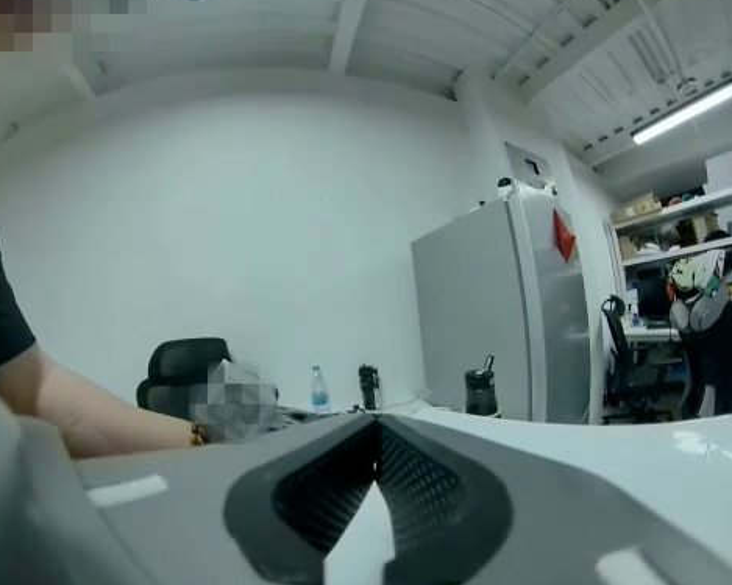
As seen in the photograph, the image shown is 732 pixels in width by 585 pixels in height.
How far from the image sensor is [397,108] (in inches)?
50.65

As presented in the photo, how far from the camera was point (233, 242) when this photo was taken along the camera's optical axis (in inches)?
38.01

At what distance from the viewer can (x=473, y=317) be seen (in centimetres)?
75.9

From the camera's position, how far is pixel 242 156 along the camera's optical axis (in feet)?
3.332

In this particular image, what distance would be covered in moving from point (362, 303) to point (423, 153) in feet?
3.223

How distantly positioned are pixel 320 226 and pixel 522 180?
1.221 meters

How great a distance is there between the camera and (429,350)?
3.198ft

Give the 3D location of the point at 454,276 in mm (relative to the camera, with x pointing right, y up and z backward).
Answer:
(328, 59, -831)

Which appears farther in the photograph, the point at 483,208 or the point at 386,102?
the point at 386,102

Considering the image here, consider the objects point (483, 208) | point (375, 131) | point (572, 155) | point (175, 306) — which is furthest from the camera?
point (572, 155)

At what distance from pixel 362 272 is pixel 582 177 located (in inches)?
112.87

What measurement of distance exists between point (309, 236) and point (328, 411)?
78.6 centimetres

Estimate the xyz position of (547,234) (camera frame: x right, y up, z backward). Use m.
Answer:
(0.563, 0.185, -0.610)

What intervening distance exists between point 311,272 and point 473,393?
805 mm

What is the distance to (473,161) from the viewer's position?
1389 mm

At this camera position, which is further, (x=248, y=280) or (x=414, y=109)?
(x=414, y=109)

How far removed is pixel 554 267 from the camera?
0.607 metres

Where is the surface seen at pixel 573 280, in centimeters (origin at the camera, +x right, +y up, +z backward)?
(75.8, 5.1, -68.3)

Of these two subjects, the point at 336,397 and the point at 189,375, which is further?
the point at 336,397

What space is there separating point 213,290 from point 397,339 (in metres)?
0.853

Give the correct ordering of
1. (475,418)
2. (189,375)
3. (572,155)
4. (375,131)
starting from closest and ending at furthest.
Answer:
(475,418)
(189,375)
(375,131)
(572,155)

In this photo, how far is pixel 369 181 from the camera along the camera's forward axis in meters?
1.162

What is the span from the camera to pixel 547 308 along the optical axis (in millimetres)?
552
